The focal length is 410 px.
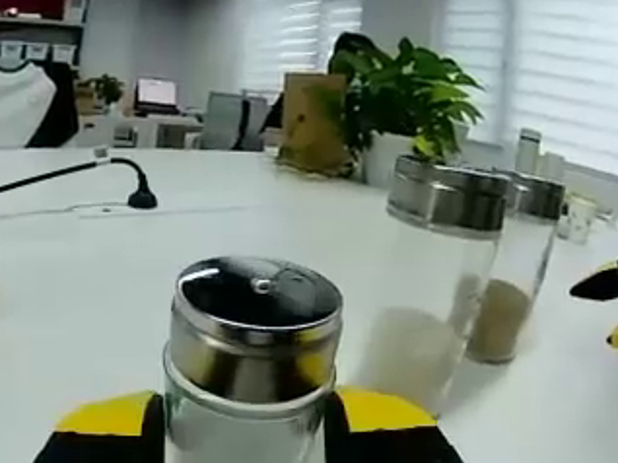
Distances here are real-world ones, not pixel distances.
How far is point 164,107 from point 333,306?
3292mm

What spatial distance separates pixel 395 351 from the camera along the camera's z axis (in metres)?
0.171

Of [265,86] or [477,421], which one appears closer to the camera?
[477,421]

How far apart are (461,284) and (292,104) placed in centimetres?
92.7

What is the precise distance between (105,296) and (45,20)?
4795 millimetres

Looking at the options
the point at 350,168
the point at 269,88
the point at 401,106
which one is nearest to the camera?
the point at 401,106

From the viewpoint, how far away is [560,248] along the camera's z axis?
0.637m

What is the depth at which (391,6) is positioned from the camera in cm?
262.8

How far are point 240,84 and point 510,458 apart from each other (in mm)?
4287

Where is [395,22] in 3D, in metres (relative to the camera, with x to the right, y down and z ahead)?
(0.663, -1.470, 2.622)

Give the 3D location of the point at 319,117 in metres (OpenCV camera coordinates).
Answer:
(0.029, -0.269, 0.952)

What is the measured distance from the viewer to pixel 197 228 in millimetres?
432

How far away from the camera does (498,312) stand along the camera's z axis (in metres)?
0.236

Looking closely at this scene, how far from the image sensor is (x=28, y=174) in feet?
1.817

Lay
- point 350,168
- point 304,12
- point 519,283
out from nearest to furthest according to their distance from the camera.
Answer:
point 519,283, point 350,168, point 304,12

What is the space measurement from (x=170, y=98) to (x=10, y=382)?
329.3 cm

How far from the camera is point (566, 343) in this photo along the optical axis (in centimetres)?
28.3

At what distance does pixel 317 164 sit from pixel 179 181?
0.403m

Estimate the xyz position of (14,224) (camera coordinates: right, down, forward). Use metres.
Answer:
(-0.291, -0.004, 0.332)

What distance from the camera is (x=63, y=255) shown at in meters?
0.293

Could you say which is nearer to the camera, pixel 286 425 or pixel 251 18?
pixel 286 425

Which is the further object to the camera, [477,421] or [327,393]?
[477,421]

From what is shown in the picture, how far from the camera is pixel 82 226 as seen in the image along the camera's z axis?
1.220 ft
